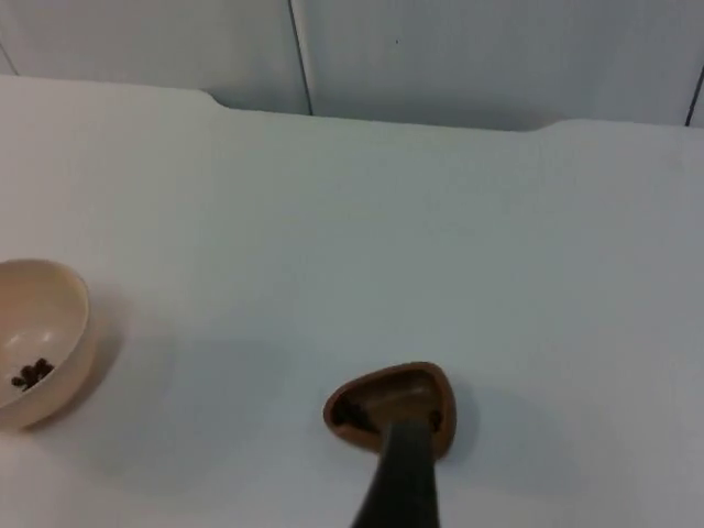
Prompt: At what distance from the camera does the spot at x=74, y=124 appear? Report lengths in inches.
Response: approximately 30.9 in

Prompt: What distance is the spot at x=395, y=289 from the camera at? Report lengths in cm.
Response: approximately 57.0 cm

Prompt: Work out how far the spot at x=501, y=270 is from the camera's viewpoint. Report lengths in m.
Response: approximately 0.571 m

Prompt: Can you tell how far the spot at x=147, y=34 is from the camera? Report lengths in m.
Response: approximately 0.756 m

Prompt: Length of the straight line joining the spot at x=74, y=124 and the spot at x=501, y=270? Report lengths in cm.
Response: approximately 52.6 cm

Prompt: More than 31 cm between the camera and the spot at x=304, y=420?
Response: yep

